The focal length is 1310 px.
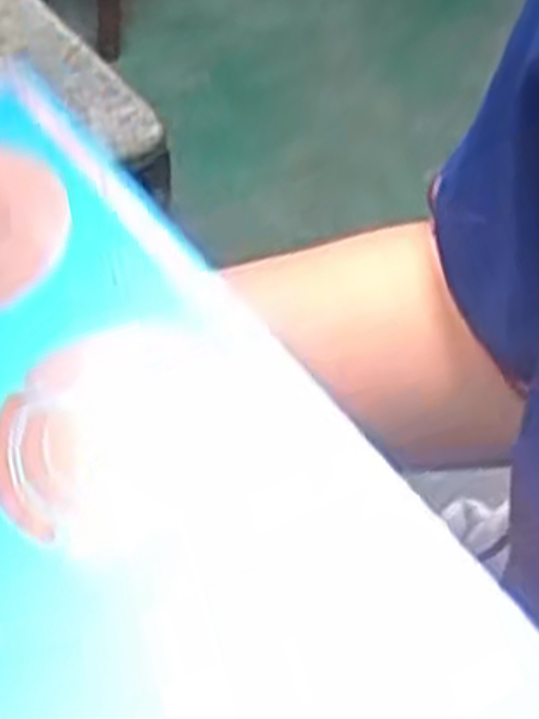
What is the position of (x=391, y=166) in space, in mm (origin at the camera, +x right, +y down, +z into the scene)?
(138, -218, 1475)

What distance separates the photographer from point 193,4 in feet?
5.20

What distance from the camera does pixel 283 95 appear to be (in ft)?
5.03

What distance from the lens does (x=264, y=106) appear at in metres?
1.52

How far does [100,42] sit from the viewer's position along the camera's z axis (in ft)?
4.74

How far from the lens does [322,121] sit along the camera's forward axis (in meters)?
1.51

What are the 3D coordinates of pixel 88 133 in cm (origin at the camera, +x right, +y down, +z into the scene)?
(-9.9, -12.4, 71.2)

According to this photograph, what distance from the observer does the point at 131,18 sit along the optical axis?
151.2 centimetres

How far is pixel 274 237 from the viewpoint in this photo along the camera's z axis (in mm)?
1402

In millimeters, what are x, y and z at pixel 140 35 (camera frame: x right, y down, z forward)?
(-151, -379, 1509)

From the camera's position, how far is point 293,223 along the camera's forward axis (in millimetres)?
1409

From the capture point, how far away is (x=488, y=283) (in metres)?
0.39
